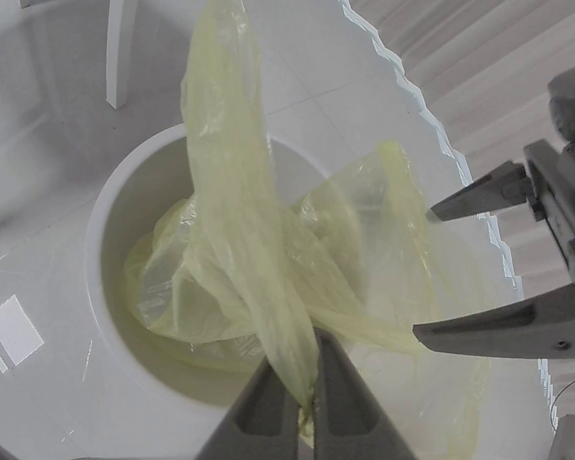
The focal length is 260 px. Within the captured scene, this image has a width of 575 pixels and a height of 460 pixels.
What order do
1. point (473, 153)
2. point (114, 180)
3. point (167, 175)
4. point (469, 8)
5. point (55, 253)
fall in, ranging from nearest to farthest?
1. point (114, 180)
2. point (167, 175)
3. point (55, 253)
4. point (469, 8)
5. point (473, 153)

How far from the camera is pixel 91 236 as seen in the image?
0.454 feet

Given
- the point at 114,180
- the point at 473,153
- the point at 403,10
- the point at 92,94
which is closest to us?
the point at 114,180

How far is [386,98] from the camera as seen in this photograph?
0.883 metres

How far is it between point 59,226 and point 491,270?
1.471 m

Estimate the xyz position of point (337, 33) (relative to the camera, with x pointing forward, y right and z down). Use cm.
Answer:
(84.6, 19.4, -76.0)

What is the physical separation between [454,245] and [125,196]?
3.199ft

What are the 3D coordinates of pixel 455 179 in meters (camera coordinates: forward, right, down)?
(1.037, 0.750, -0.208)

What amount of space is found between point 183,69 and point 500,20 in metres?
1.159

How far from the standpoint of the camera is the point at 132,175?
159 mm

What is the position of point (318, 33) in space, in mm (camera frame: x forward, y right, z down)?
(772, 108, -688)

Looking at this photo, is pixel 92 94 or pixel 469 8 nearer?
pixel 92 94

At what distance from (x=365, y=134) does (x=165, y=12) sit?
634 mm

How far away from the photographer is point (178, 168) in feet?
0.704

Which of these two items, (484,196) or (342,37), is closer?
(484,196)

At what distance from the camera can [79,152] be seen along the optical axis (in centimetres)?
33.5

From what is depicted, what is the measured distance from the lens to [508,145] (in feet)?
2.963

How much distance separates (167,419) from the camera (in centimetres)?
32.1

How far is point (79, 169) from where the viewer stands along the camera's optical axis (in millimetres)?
332

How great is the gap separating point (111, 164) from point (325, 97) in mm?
566

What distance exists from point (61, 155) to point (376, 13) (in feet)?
4.358

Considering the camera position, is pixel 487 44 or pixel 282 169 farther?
pixel 487 44

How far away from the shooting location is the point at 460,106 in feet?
3.125
